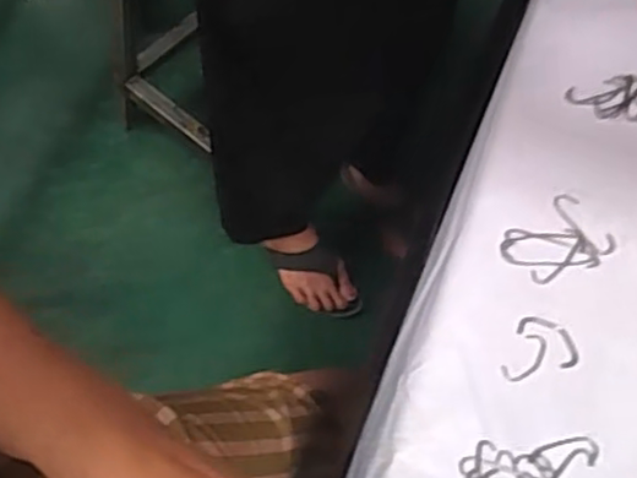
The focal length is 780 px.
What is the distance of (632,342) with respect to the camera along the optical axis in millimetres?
480

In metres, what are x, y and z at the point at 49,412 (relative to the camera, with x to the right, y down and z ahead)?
(-0.110, 0.070, 0.309)

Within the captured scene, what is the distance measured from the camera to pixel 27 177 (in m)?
1.344

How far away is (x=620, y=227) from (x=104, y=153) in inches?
39.62

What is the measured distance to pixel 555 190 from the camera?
0.512 meters

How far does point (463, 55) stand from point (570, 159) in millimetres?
882

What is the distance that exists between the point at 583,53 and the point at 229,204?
58.5 centimetres

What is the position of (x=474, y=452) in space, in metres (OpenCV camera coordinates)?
(0.079, 0.111, 0.441)

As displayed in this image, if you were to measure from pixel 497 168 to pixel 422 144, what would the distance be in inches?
31.70

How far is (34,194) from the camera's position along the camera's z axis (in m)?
1.322

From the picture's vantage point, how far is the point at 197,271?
1339 millimetres

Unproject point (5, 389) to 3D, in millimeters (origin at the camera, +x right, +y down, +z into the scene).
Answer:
(-131, 63, 315)

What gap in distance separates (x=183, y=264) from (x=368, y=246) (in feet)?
1.046

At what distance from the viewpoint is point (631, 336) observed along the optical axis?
0.481m

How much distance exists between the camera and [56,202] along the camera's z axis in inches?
52.06

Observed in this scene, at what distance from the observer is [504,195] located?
50.7 centimetres

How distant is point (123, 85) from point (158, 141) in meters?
0.120

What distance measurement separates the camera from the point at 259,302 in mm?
1326
